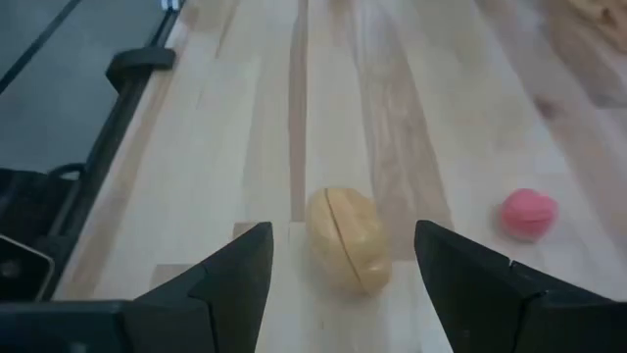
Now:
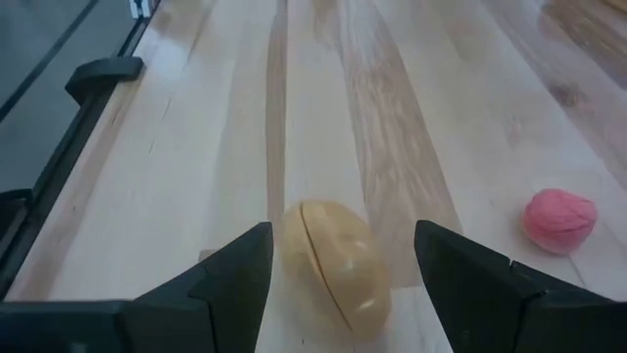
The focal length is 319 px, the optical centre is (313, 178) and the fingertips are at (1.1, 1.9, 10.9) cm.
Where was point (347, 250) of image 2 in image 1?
[361, 226]
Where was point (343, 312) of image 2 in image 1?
[357, 273]
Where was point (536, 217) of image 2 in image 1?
[511, 211]
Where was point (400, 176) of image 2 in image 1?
[403, 171]
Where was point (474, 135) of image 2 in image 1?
[467, 140]
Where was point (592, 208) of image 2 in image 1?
[554, 206]
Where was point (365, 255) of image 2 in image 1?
[375, 232]
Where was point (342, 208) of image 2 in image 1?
[358, 194]
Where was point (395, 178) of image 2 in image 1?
[398, 173]
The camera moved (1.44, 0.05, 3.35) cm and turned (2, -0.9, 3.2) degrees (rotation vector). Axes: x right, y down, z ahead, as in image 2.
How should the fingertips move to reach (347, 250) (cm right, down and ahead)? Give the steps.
In image 1: (361, 226)
Lens distortion: small
Corrected for the turn = (361, 226) rotated by (-2, 0.9, -3.2) degrees = (369, 235)
Shift in x = 369 - 347 = 22 px
Pixels from centre = 369 - 313 = 56 px
Depth = (focal length · move right - pixels from centre · move ahead) / shift = (319 · 1.44 - 56 · 3.35) / 22 = (459.36 - 187.6) / 22 = 271.76 / 22 = 12.4 cm
Right of the camera = (x - centre x) · depth / focal length = (347 - 313) · 12.4 / 319 = 1.3 cm
Down from the camera = (y - centre y) · depth / focal length = (250 - 178) · 12.4 / 319 = 2.8 cm
From the fingertips = (right, down, depth) - fingertips = (1.3, 2.8, 12.4) - (1.1, 1.9, 10.9) = (0.2, 0.9, 1.5) cm
Between the fingers? maybe
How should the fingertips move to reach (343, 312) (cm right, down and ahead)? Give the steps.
In image 1: (357, 273)
Lens distortion: small
Corrected for the turn = (357, 273) rotated by (-2, 0.9, -3.2) degrees = (368, 283)
Shift in y = 283 - 312 = -29 px
Pixels from centre = 283 - 178 = 105 px
Depth = (focal length · move down - pixels from centre · move ahead) / shift = (319 · 0.05 - 105 · 3.35) / (-29) = (15.95 - 351.75) / (-29) = -335.8 / (-29) = 11.6 cm
Right of the camera = (x - centre x) · depth / focal length = (343 - 313) · 11.6 / 319 = 1.1 cm
Down from the camera = (y - centre y) · depth / focal length = (312 - 178) · 11.6 / 319 = 4.9 cm
From the fingertips = (right, down, depth) - fingertips = (1.1, 4.9, 11.6) - (1.1, 1.9, 10.9) = (0.0, 3.0, 0.7) cm
Between the fingers? no
